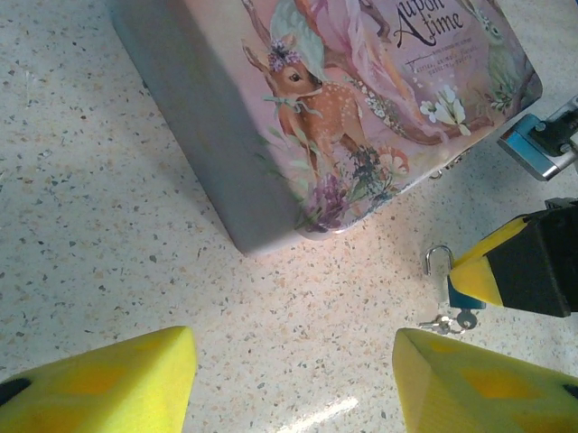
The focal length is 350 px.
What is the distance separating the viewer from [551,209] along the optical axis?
0.227 meters

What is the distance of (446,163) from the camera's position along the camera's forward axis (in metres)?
0.186

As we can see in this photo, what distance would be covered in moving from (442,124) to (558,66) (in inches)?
17.57

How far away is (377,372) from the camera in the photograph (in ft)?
0.766

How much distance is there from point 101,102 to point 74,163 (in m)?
0.040

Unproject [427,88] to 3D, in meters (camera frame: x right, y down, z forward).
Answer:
(0.077, -0.070, 0.193)

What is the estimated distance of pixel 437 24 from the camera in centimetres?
21.5

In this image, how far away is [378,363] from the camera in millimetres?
235

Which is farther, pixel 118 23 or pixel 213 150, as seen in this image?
pixel 118 23

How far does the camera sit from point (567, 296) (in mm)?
203

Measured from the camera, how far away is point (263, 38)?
14.7cm

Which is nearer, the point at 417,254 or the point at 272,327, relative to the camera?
the point at 272,327

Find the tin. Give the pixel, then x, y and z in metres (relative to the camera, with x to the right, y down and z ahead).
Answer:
[361, 108], at (0.034, -0.050, 0.165)

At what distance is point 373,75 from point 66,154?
0.163m

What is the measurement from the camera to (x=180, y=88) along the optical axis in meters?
0.173

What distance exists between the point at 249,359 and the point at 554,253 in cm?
18.8

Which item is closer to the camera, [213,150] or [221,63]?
[221,63]

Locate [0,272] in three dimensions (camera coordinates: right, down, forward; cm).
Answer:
(-13.1, 2.6, 15.7)

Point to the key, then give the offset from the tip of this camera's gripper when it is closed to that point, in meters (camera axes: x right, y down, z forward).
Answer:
(449,321), offset (0.124, 0.049, 0.180)
